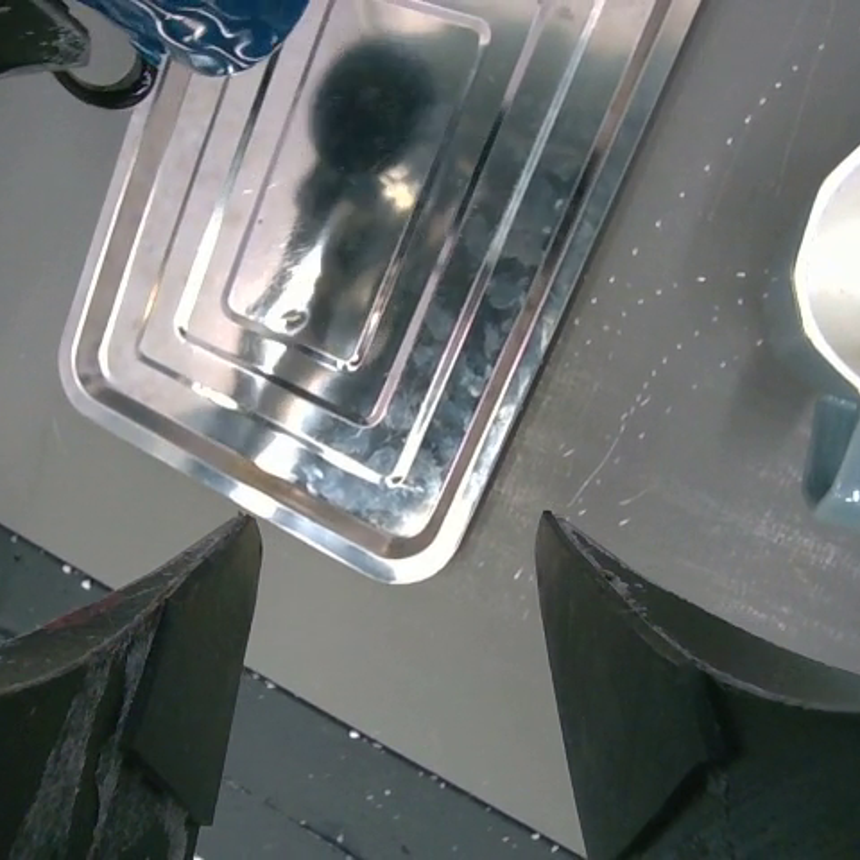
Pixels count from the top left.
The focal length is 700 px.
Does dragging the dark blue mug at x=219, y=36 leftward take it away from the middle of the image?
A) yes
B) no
A
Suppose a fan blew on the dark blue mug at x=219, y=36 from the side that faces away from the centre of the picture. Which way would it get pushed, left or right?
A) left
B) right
B
